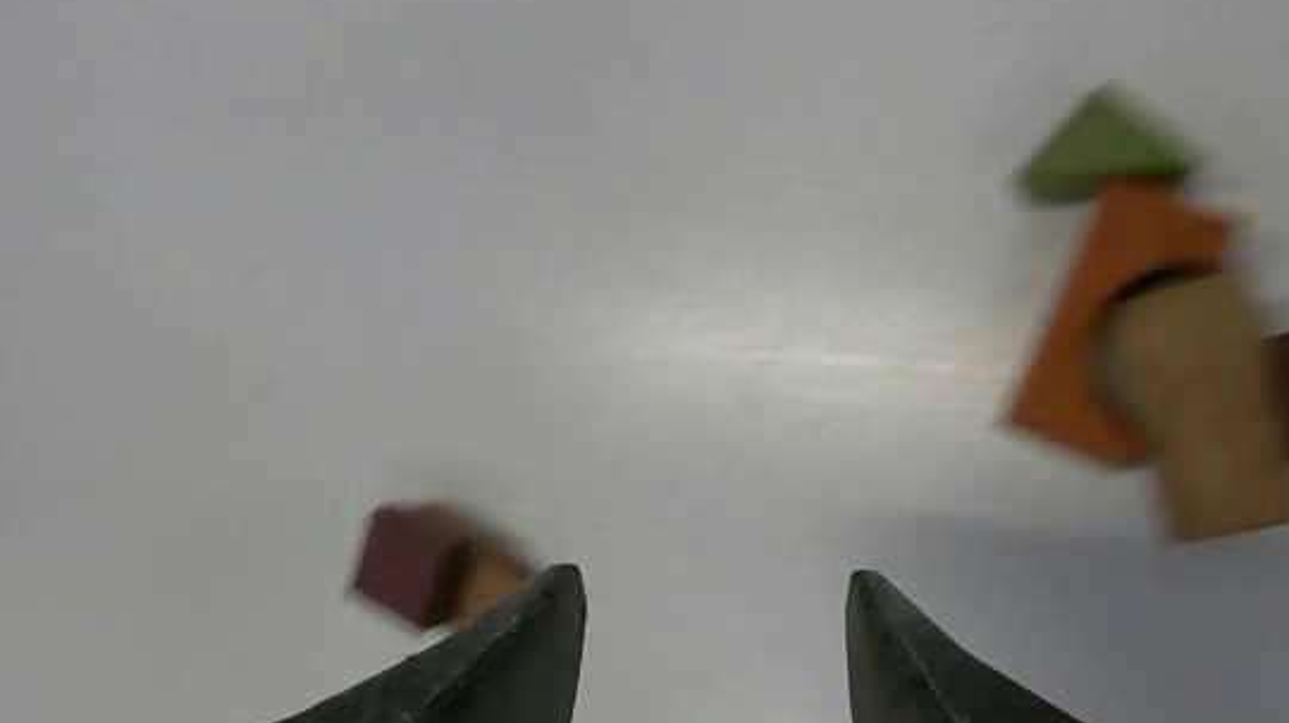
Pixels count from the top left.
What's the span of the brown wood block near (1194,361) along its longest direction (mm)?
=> close to 58mm
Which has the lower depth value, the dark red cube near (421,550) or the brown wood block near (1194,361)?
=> The brown wood block, by the look of it.
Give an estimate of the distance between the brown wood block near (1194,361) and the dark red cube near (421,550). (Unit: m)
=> That's roughly 0.215m.
